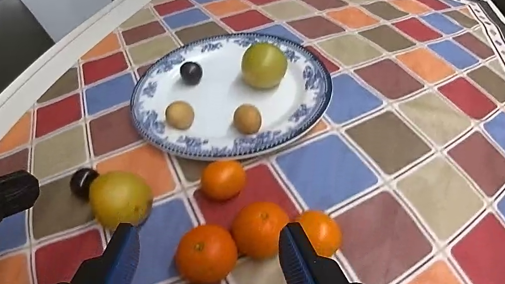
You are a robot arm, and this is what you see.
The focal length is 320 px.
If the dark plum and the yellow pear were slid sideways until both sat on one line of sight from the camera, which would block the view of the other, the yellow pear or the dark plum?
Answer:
The yellow pear.
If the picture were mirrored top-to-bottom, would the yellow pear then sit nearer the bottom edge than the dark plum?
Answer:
No.
